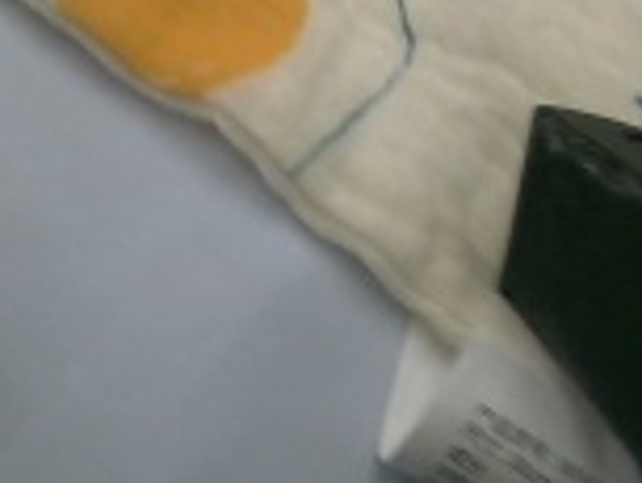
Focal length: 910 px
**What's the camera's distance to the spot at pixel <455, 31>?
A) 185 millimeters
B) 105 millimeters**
B

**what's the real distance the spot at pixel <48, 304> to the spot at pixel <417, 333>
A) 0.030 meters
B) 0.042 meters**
B

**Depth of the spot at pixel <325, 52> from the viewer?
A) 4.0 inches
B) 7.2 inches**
A

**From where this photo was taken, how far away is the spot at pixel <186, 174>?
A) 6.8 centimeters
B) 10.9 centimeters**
B

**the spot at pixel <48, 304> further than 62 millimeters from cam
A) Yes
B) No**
A

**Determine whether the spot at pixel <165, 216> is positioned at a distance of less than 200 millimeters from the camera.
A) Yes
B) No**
A

